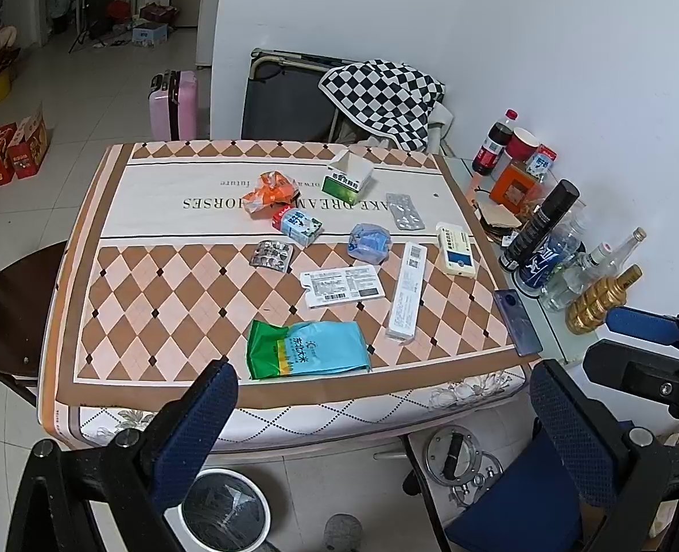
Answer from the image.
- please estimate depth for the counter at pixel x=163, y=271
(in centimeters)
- Around 57 centimeters.
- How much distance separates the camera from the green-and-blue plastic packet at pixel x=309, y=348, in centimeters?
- The depth is 52 centimeters.
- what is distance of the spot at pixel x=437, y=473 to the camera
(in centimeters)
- Around 72 centimeters.
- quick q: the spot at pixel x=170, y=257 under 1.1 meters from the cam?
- yes
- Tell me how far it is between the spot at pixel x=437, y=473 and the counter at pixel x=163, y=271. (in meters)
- They're about 0.73 meters apart.
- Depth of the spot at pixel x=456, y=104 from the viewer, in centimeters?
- 119 centimeters.
